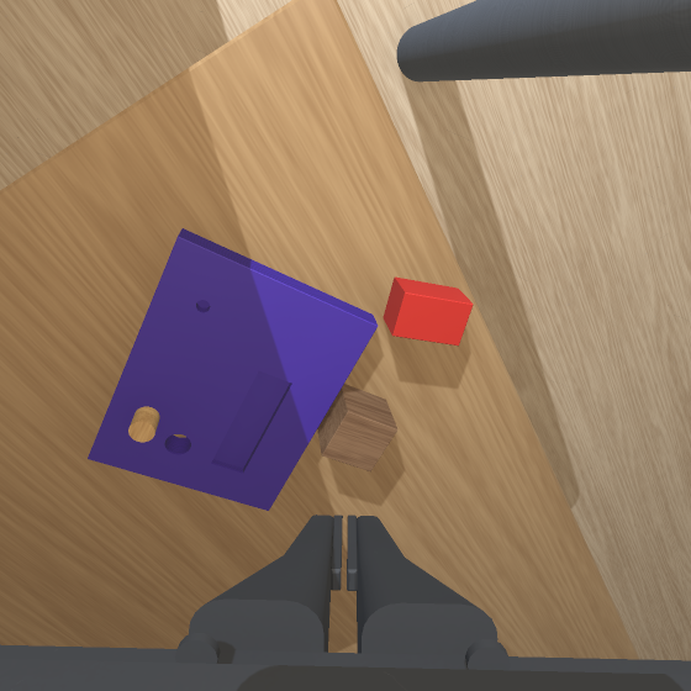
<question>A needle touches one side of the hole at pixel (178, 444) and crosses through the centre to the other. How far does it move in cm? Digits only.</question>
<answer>1.8</answer>
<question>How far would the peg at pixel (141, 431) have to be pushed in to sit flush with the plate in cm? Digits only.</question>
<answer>1.7</answer>
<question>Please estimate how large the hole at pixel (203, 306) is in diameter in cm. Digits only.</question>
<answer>0.8</answer>
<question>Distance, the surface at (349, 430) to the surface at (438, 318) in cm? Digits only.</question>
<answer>9.6</answer>
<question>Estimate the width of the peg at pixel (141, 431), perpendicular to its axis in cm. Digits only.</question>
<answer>1.6</answer>
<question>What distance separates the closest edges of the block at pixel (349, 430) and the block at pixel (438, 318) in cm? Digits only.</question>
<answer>5.8</answer>
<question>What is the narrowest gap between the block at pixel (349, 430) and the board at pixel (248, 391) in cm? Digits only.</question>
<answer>0.4</answer>
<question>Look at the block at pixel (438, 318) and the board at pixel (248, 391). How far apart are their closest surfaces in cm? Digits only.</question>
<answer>0.8</answer>
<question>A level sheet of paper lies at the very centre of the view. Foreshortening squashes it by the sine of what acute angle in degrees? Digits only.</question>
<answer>62</answer>
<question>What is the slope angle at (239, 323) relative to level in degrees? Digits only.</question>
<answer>0</answer>
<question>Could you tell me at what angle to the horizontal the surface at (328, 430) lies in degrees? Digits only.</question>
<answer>89</answer>
